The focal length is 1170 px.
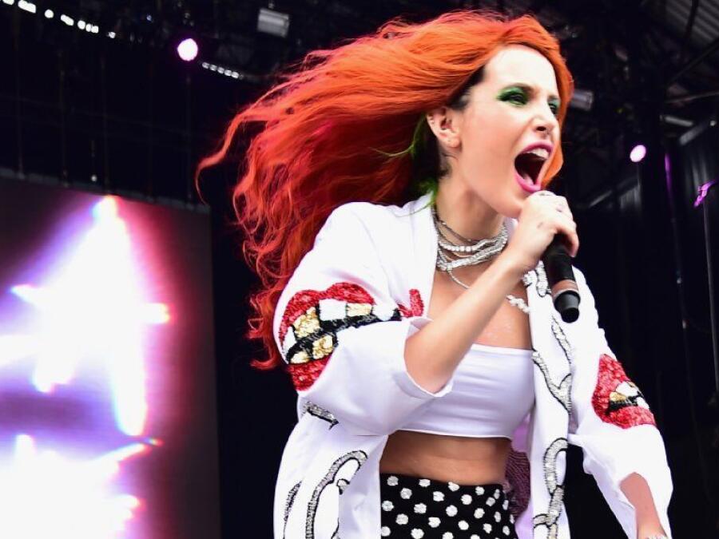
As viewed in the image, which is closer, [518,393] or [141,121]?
[518,393]

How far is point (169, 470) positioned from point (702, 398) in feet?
10.5

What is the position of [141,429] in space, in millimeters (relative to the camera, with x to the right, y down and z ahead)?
(-1025, 752, 5482)

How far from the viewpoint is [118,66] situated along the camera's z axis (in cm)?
633

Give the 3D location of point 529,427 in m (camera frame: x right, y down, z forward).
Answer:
(0.22, 0.20, 1.50)

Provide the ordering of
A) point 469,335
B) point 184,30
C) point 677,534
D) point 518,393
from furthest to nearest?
point 677,534, point 184,30, point 518,393, point 469,335

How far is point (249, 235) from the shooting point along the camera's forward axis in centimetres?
183

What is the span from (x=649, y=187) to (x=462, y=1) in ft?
5.03

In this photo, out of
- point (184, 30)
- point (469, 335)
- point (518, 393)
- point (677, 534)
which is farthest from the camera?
point (677, 534)

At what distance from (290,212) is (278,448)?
5176 millimetres

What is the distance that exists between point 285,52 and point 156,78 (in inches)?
31.2

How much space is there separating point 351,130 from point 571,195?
6719mm

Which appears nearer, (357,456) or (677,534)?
(357,456)

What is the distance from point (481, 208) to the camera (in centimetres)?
155

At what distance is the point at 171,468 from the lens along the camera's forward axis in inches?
218

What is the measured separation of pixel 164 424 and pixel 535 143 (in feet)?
14.3

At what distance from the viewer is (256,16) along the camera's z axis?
6522mm

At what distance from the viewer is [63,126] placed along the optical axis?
5.96 m

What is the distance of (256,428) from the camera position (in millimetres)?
6611

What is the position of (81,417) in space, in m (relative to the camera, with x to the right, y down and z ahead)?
(-1.26, 0.67, 5.28)

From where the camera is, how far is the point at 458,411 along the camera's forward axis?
4.74ft

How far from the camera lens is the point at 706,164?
691cm

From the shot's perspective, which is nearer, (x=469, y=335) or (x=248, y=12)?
(x=469, y=335)
